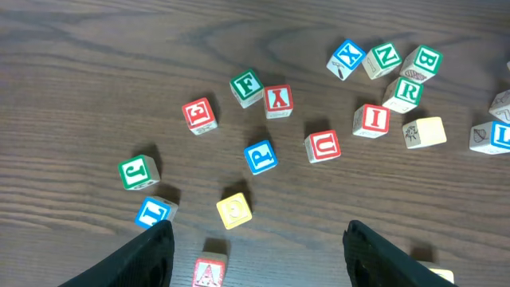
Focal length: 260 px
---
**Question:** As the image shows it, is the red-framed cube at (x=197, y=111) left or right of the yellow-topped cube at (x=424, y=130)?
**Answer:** Left.

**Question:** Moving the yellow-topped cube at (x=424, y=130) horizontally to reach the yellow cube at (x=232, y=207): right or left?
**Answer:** Left.

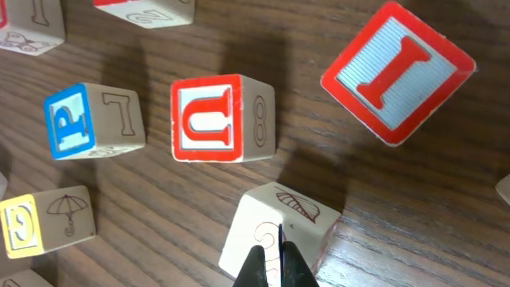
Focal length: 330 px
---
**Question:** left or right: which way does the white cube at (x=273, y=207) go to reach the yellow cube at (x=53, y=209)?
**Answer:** Left.

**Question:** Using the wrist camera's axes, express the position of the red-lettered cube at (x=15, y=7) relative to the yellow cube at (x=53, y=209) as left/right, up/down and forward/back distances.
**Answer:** 0.020 metres left / 0.103 metres up / 0.000 metres forward.

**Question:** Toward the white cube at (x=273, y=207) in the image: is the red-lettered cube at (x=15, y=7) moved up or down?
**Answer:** Down.

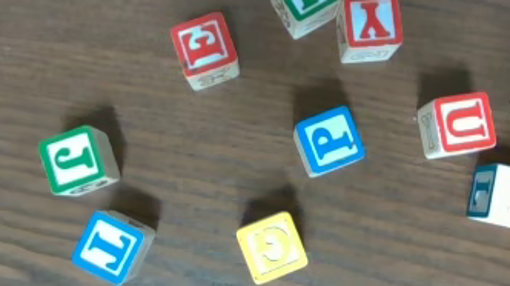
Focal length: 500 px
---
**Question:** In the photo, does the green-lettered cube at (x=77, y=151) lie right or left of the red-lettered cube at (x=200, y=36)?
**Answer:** Left.

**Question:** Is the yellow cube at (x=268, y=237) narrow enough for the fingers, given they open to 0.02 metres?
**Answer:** No.

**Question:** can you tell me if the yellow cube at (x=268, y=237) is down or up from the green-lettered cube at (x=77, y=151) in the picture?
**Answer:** Down.

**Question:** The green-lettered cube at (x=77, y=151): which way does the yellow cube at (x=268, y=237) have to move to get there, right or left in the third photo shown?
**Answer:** Left.

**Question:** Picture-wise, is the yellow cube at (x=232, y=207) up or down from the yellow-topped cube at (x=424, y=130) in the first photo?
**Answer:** Down.

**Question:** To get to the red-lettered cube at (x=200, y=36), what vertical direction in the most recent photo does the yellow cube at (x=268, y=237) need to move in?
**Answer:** Up.

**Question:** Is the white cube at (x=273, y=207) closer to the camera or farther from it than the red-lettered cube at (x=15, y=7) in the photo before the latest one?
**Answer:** Closer.

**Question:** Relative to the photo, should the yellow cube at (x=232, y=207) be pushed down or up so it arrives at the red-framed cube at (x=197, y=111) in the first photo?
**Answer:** Up.

